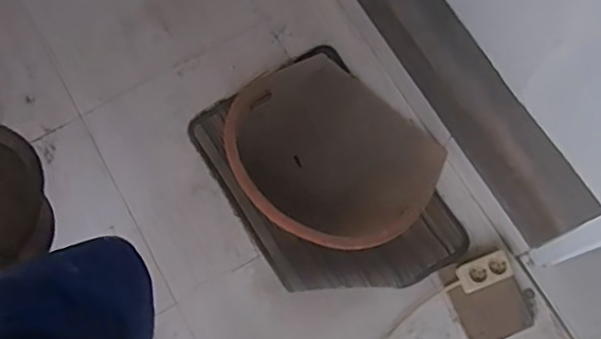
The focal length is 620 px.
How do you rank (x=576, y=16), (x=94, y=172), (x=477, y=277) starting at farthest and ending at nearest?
(x=94, y=172) > (x=477, y=277) > (x=576, y=16)

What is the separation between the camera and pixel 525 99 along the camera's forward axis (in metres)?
0.952

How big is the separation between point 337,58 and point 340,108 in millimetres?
166

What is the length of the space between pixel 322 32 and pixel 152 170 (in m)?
0.512

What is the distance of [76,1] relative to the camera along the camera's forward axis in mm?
1695

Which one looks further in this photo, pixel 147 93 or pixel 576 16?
pixel 147 93

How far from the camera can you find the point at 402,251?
1293 mm

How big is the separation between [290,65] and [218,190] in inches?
12.60

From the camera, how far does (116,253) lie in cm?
87.0

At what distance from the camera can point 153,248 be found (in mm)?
1348

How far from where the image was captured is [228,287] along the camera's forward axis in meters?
1.318

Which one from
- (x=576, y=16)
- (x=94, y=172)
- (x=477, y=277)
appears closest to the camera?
(x=576, y=16)

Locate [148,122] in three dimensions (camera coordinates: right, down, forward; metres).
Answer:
(-0.347, -0.108, 1.419)

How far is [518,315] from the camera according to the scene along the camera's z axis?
49.69 inches

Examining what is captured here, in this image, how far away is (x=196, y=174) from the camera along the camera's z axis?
4.513 feet

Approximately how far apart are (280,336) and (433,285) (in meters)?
0.330

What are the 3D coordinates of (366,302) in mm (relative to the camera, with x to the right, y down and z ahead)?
(136, 273, 1275)

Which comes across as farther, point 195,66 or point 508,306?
point 195,66

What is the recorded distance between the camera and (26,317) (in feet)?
1.866

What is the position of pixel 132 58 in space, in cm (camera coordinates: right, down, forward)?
(-39.2, -25.8, 144.9)

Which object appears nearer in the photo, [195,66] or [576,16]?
[576,16]

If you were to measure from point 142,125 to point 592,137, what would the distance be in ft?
3.105

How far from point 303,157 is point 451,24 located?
1.490 ft
